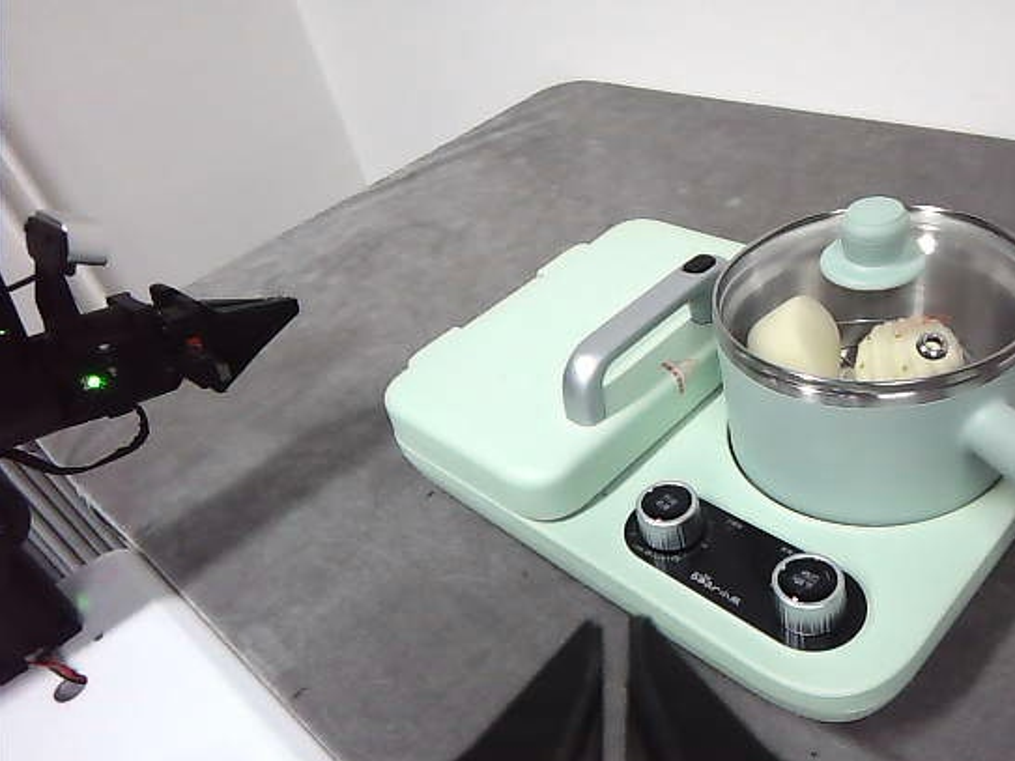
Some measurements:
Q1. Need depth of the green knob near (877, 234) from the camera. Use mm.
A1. Maybe 389 millimeters.

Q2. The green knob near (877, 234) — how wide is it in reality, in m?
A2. Approximately 0.039 meters.

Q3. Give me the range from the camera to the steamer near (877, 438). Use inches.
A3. I'd say 15.1 inches.

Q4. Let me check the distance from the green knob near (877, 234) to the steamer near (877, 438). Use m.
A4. approx 0.094 meters

